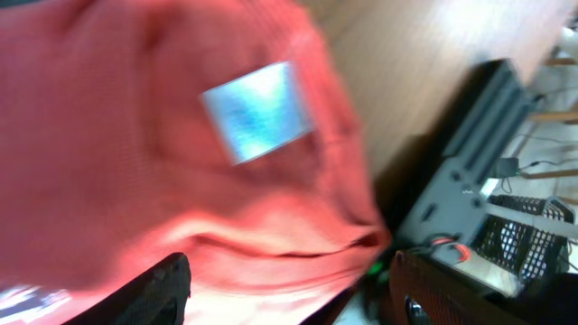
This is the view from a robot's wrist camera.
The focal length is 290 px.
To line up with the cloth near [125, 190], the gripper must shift left.
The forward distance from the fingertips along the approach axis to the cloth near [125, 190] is 1 in.
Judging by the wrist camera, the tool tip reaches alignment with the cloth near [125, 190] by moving up.
